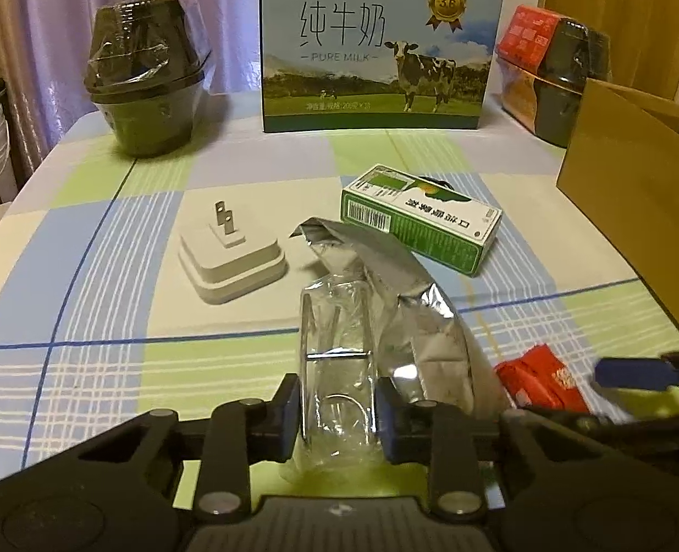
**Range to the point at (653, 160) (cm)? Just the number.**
25.7

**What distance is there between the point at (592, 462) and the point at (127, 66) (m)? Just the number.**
0.424

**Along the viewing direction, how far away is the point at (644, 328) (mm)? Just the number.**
254

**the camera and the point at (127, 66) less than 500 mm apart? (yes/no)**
Yes

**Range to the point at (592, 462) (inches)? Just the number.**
2.5

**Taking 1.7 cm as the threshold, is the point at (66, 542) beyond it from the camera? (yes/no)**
Yes

